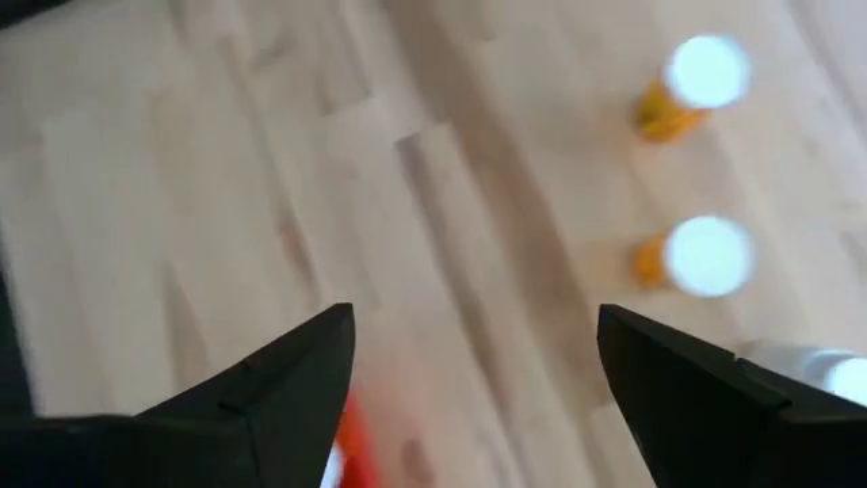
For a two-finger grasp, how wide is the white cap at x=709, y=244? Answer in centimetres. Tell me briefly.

Edge to edge, the white cap at x=709, y=244 spans 4.9 cm.

